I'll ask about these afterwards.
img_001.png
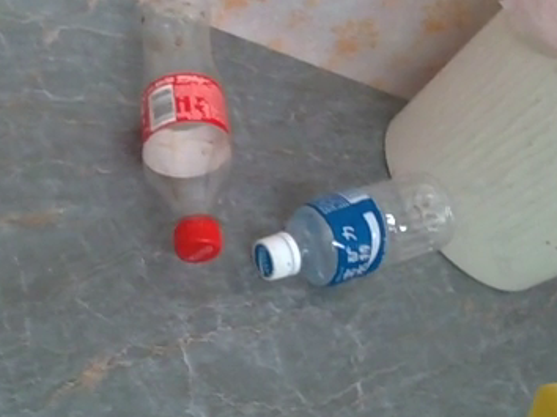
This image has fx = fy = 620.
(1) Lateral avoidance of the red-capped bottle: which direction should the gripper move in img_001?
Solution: right
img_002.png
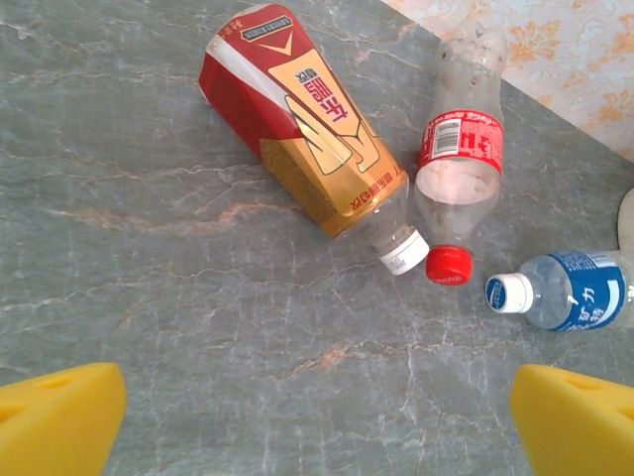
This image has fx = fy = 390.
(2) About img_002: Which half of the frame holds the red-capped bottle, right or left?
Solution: right
